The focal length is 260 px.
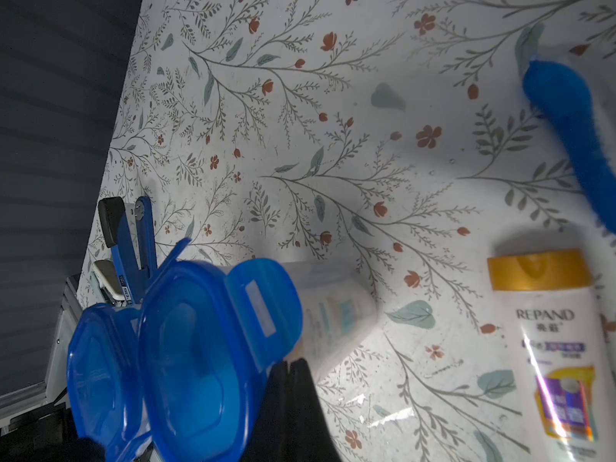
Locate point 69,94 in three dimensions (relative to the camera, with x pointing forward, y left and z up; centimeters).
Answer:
(42.6, 42.1, 22.5)

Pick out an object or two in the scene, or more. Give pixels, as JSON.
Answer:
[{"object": "clear jar", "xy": [334, 320]}]

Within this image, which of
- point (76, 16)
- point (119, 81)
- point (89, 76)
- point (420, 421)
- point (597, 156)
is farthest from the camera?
point (119, 81)

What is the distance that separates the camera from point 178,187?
0.35m

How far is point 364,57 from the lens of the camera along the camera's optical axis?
22.6 centimetres

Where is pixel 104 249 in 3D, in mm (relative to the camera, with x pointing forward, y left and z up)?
(452, 374, -32)

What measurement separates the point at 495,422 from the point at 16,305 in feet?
2.58

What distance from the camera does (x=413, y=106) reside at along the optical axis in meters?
0.21

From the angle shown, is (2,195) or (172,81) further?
(2,195)

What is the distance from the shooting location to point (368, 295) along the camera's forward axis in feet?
0.71

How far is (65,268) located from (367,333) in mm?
665

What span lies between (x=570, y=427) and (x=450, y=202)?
13.0 centimetres

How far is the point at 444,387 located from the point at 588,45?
0.727 ft

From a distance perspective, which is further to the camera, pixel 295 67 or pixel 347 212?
pixel 295 67

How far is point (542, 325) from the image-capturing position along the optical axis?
152 millimetres

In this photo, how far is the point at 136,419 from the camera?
0.13m

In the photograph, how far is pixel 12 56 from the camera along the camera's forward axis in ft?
1.18

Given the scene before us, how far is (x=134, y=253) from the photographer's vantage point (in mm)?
350
